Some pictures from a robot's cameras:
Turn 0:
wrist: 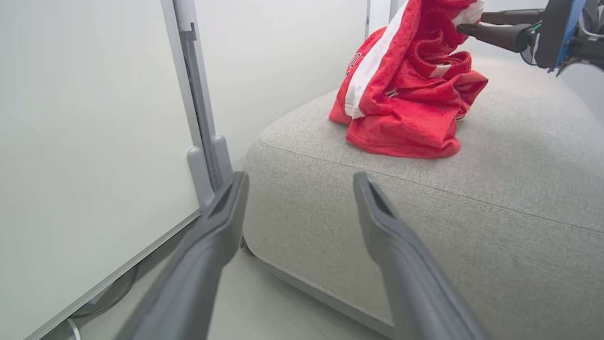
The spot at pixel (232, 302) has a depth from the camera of 57.0 cm.
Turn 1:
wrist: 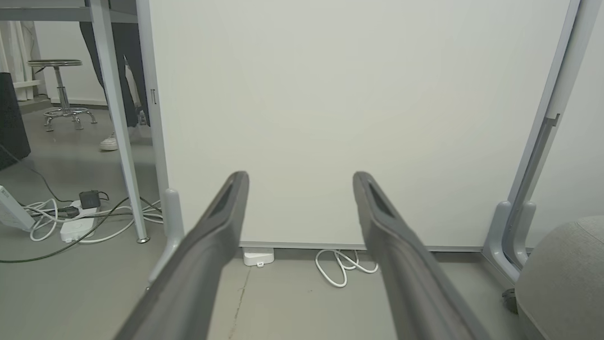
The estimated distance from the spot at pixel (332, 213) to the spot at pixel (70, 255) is 81.2 cm.
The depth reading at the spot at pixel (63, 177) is 139.3 cm.
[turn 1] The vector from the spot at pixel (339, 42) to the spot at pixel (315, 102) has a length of 14.6 cm.
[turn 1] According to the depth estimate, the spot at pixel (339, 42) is 61.2 cm from the camera.
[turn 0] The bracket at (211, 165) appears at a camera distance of 72.1 cm.
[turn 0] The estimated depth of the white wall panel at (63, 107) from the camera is 41.2 cm.
